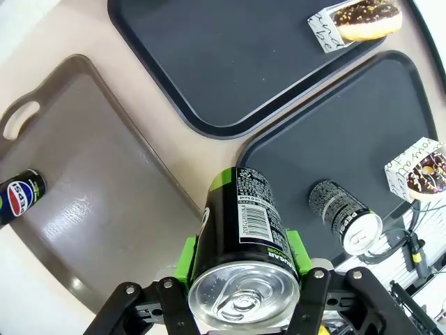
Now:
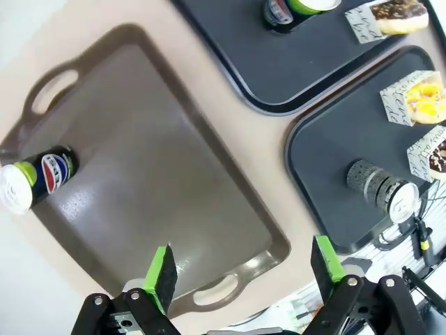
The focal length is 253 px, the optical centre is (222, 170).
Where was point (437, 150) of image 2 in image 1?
[419, 167]
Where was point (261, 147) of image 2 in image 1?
[213, 170]
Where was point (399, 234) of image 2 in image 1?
[388, 247]
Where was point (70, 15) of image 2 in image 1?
[31, 46]
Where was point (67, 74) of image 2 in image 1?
[31, 103]
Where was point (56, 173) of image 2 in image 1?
[21, 198]
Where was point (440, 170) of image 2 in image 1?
[420, 190]
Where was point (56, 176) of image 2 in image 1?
[21, 201]
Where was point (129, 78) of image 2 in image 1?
[82, 107]
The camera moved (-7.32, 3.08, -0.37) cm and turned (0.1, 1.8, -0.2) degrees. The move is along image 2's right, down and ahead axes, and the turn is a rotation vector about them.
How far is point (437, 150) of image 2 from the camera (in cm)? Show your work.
Match in image 1: (419, 167)
Lens distortion: too large to triangulate
Estimated depth ≈ 31.0 cm
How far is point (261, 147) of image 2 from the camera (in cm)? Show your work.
Match in image 1: (213, 170)
Lens distortion: small
Without the rotation = (213, 170) rotated by (-0.1, -1.8, 0.2) degrees = (205, 170)
Shift in x = 205 - 261 = -56 px
Pixels from centre = 205 - 222 = -17 px
Depth = (focal length · move right - pixels from centre · move ahead) / shift = (253 · (-7.32) - (-17) · (-0.37)) / (-56) = (-1851.96 - 6.29) / (-56) = -1858.25 / (-56) = 33.2 cm
